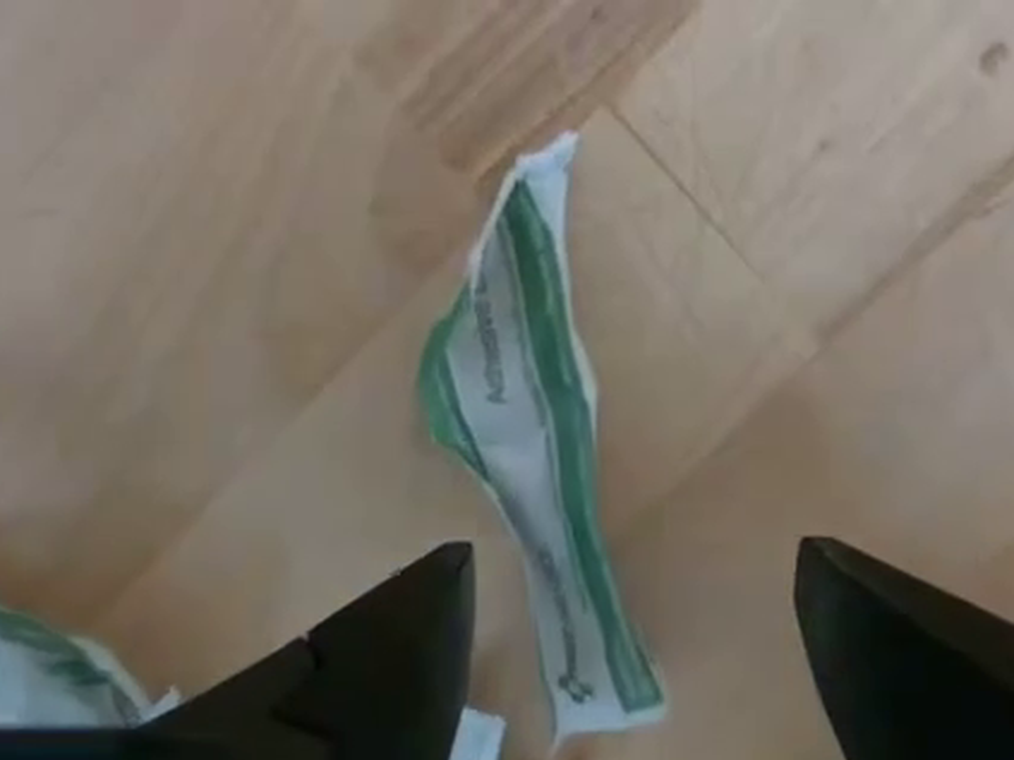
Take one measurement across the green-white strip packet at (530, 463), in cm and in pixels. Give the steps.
Physical size: about 7.9 cm
Edge pixels: (491, 217), (573, 733)
Size in pixels = sqrt((573 - 491)^2 + (733 - 217)^2) = 522 px
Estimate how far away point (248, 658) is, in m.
0.116
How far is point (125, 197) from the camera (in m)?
0.098
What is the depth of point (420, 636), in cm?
7.7
